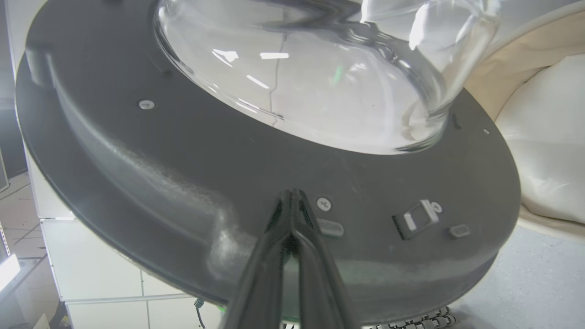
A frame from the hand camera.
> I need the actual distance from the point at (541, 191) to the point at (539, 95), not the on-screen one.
15.4 centimetres.
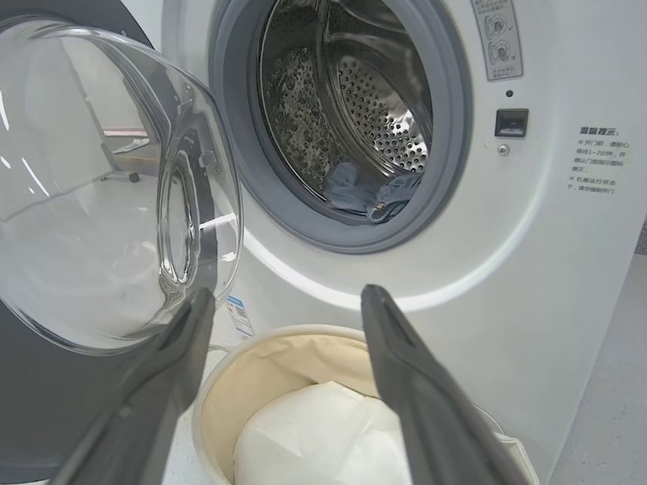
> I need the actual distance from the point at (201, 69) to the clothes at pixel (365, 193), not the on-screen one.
29.1 centimetres.
